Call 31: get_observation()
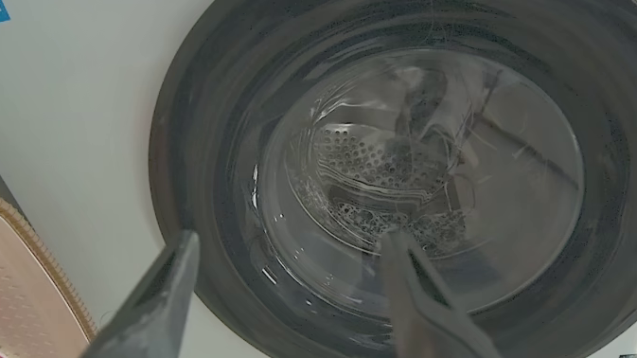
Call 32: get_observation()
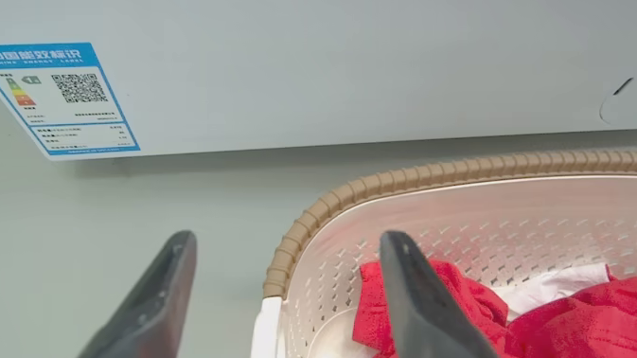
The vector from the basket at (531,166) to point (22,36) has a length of 25.2 centimeters.
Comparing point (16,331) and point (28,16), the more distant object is point (16,331).
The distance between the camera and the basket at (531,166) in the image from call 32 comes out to 24.2 centimeters.
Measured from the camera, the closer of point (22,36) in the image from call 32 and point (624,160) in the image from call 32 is point (22,36) in the image from call 32.
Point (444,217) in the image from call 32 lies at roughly 25.0 centimeters from the camera.
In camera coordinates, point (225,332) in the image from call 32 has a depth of 28.8 centimeters.
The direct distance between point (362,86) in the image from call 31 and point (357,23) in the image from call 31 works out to 6.2 centimeters.
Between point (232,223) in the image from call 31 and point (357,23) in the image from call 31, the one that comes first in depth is point (357,23) in the image from call 31.
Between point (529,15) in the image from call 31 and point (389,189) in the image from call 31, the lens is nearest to point (529,15) in the image from call 31.
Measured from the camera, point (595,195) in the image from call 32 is 25.7 centimeters away.
